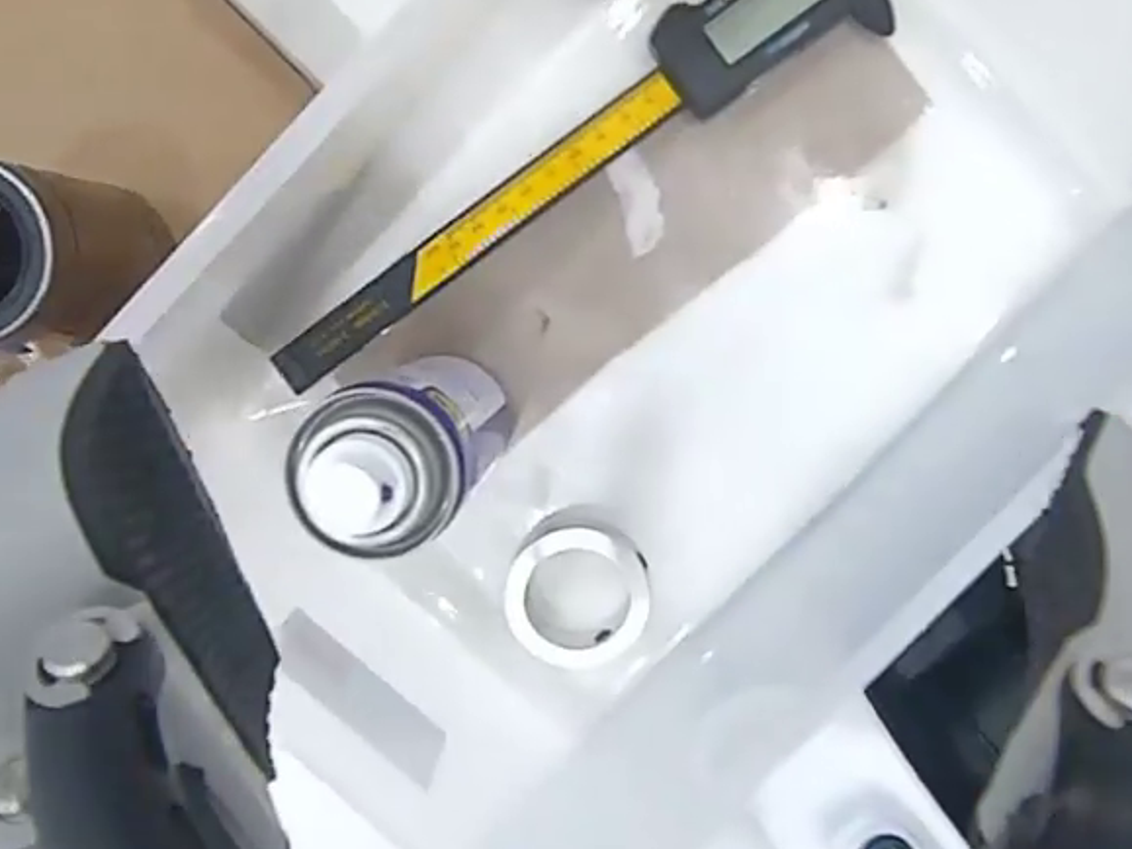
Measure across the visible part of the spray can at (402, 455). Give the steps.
Physical span ~ 4.1 cm
Opposite edges: (365, 381), (439, 530)
Span in the image = sqrt((439 - 365)**2 + (530 - 381)**2) = 166 px
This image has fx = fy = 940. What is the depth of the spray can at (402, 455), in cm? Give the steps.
Distance = focal length * physical span / span in the image = 940 * 4.1 / 166 = 23.2 cm
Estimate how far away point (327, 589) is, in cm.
32.7
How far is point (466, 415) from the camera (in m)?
0.263
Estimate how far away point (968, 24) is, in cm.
31.4
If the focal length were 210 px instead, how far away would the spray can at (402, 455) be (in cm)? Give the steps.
Distance = focal length * physical span / span in the image = 210 * 4.1 / 166 = 5.2 cm
